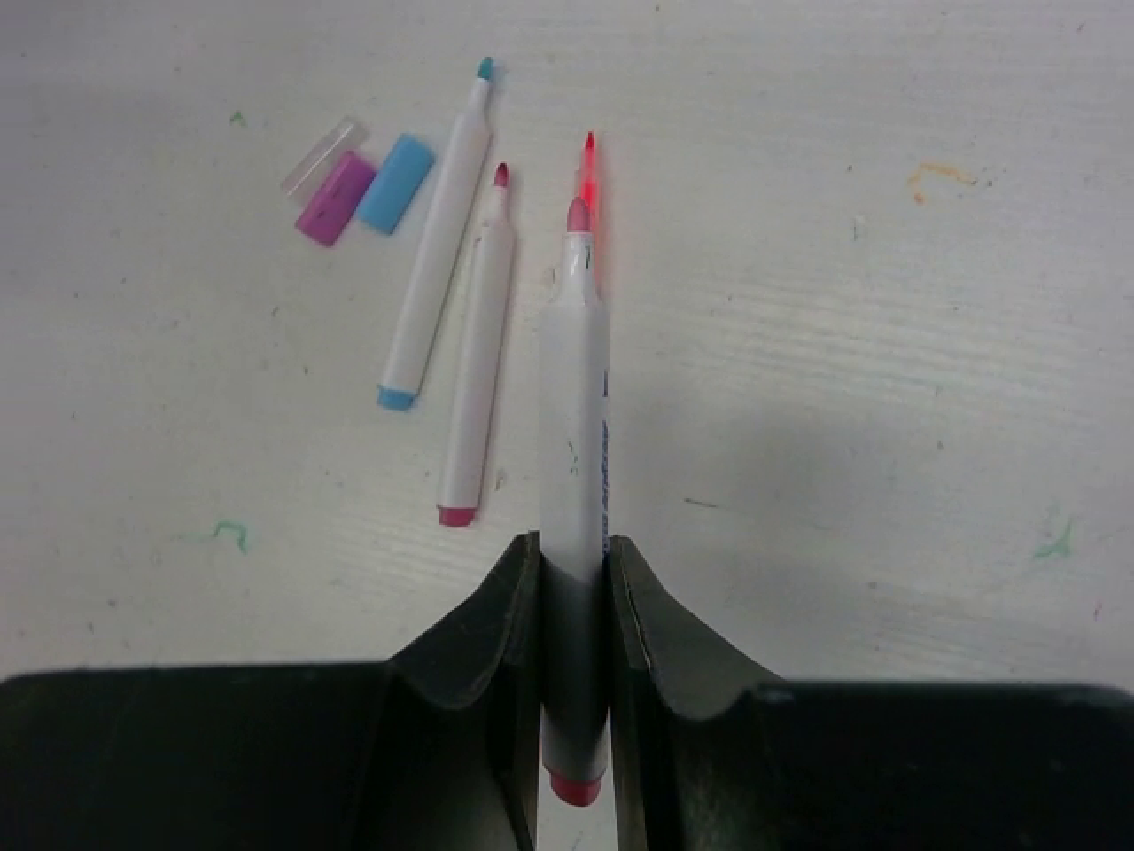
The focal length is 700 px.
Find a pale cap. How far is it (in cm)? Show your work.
Position in the image: (319, 156)
Edges: (287, 197), (359, 121)
Apparent span = √((359 − 287)² + (197 − 121)²) = 105 px
True span ≈ 3.5 cm
Depth = focal length × true span / apparent span = 700 × 3.5 / 105 = 23.3 cm
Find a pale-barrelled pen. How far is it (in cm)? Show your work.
Position in the image: (573, 426)
Edges: (539, 500), (606, 501)
Apparent span = √((606 − 539)² + (501 − 500)²) = 67 px
True span ≈ 1.2 cm
Depth = focal length × true span / apparent span = 700 × 1.2 / 67 = 12.5 cm
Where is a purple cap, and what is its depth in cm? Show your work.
Position in the image: (333, 197)
Edges: (312, 238), (365, 158)
Apparent span = √((365 − 312)² + (238 − 158)²) = 96 px
True span ≈ 3.1 cm
Depth = focal length × true span / apparent span = 700 × 3.1 / 96 = 22.6 cm
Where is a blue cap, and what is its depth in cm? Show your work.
Position in the image: (394, 183)
Edges: (370, 228), (422, 141)
Apparent span = √((422 − 370)² + (228 − 141)²) = 101 px
True span ≈ 3.2 cm
Depth = focal length × true span / apparent span = 700 × 3.2 / 101 = 22.2 cm
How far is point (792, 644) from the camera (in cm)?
19.9
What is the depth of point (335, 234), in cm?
23.1
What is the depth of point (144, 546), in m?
0.262
